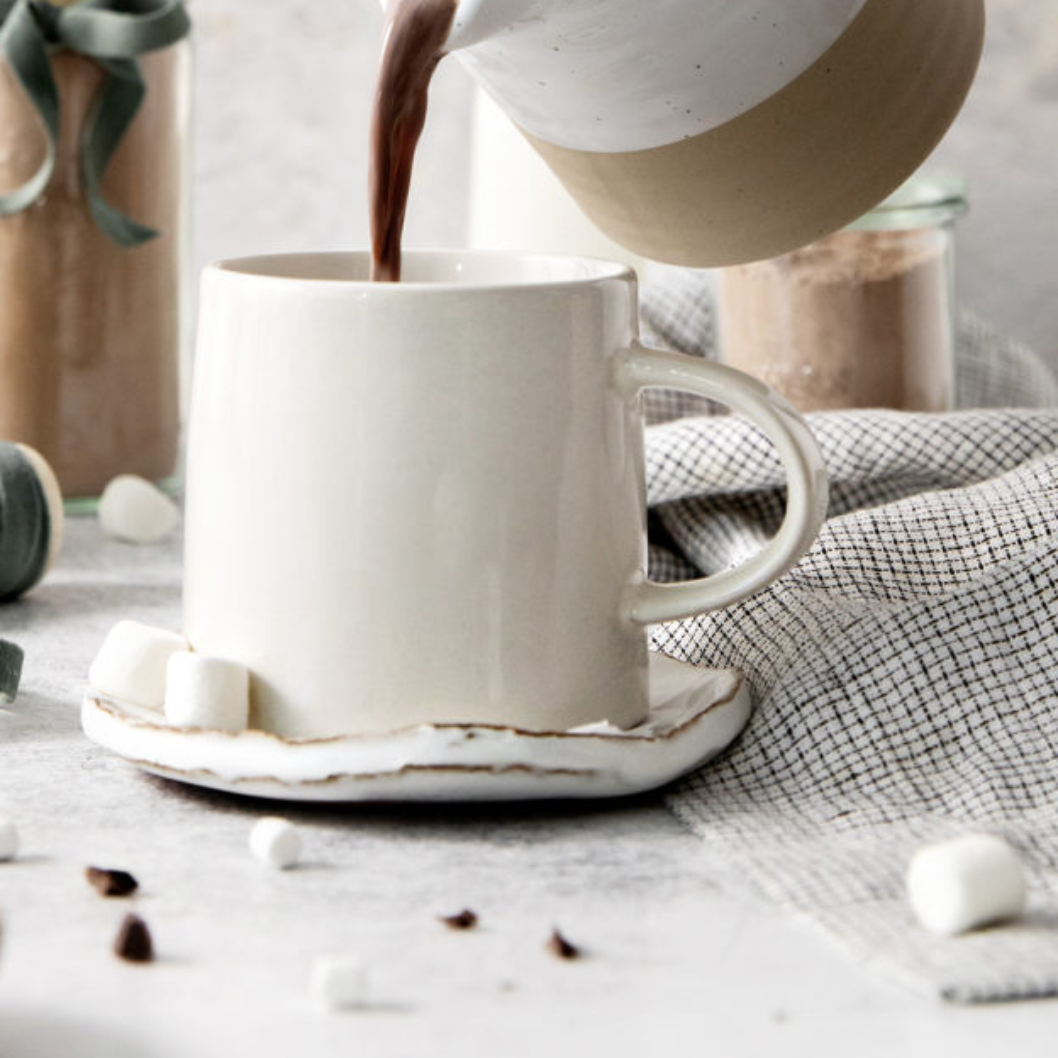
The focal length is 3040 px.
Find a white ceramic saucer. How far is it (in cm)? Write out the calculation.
Position in the image: (445, 748)
Opposite edges: (105, 748), (736, 733)
Apparent size = √((736 − 105)² + (748 − 733)²) = 631 px
Actual size ≈ 11.8 cm
Depth = focal length × actual size / apparent size = 3040 × 11.8 / 631 = 56.8 cm
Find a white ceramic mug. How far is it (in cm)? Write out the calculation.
Position in the image: (443, 492)
Opposite edges: (190, 465), (818, 526)
Apparent size = √((818 − 190)² + (526 − 465)²) = 631 px
Actual size ≈ 12.0 cm
Depth = focal length × actual size / apparent size = 3040 × 12.0 / 631 = 57.8 cm
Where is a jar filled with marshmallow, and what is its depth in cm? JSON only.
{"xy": [66, 172], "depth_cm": 83.4}
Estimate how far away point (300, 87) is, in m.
1.04
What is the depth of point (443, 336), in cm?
57.3
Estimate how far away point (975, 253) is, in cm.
101.7
